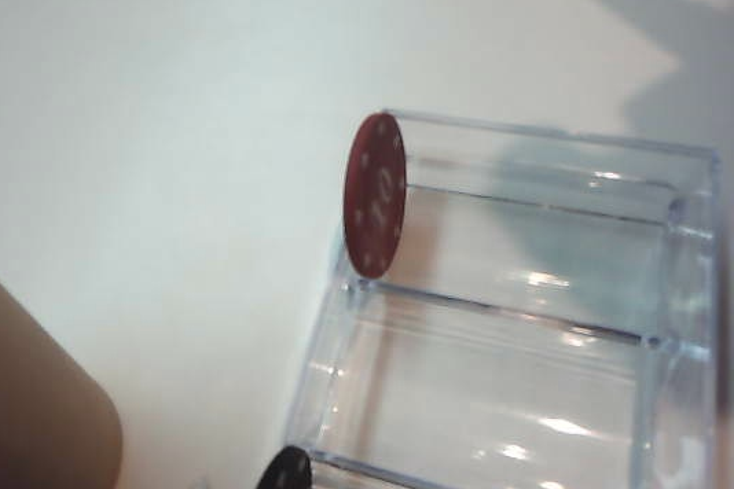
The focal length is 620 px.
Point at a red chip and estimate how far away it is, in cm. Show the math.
Location: (374, 194)
Opposite edges: (368, 276), (381, 113)
Size in the image = sqrt((381 - 368)^2 + (276 - 113)^2) = 164 px
Actual size: about 3.7 cm
Distance = focal length * actual size / size in the image = 620 * 3.7 / 164 = 14.0 cm
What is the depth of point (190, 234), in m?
0.174
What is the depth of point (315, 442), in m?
0.142
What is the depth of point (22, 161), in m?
0.194
